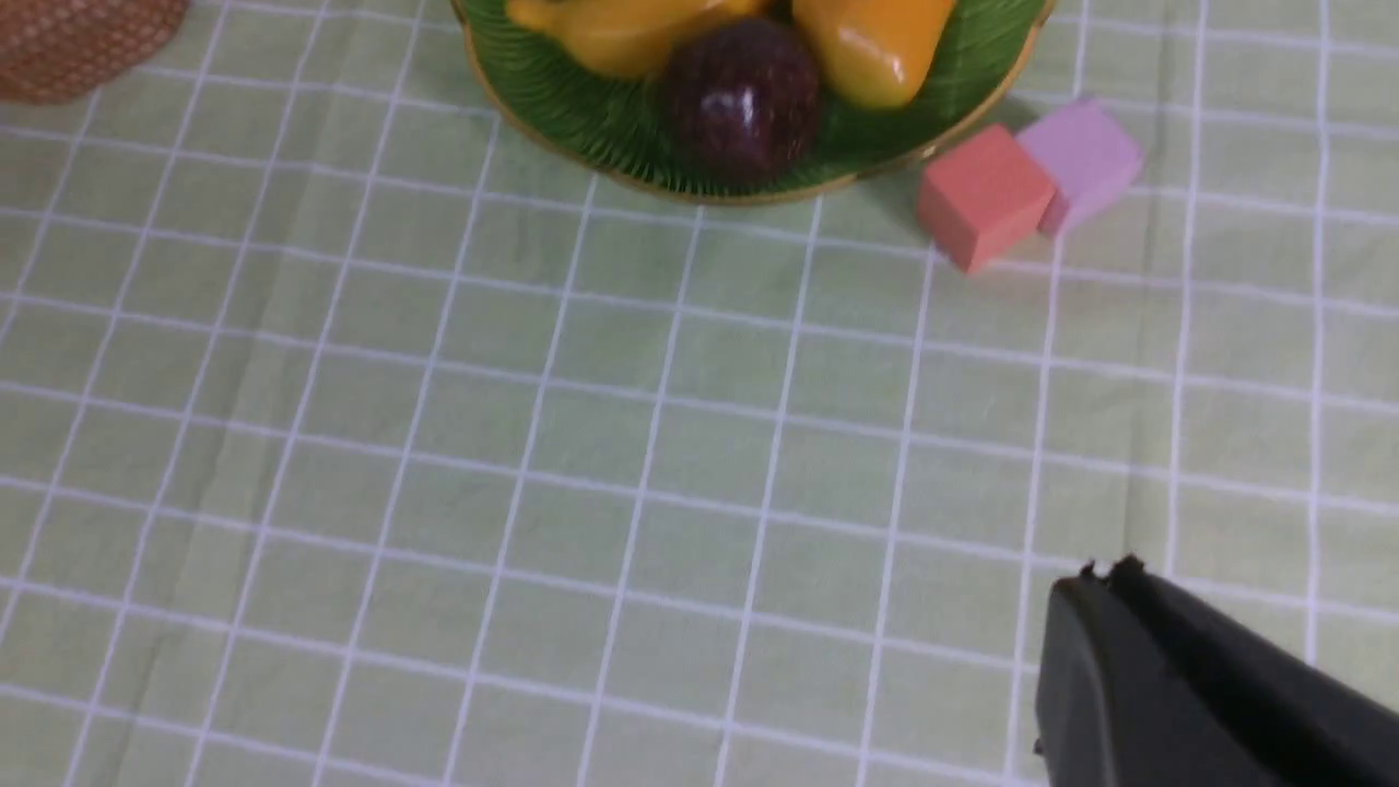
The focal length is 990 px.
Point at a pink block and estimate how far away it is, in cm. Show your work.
Location: (1076, 140)
Opposite edges: (1046, 117), (1102, 209)
Apparent size = sqrt((1102 - 1046)^2 + (209 - 117)^2) = 108 px
Real size ≈ 4.1 cm
Depth = focal length * real size / apparent size = 990 * 4.1 / 108 = 37.6 cm
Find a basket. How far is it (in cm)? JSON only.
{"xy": [74, 42], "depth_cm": 42.8}
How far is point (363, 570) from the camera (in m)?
0.38
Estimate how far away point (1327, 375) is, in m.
0.36
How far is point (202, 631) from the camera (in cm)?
38.1
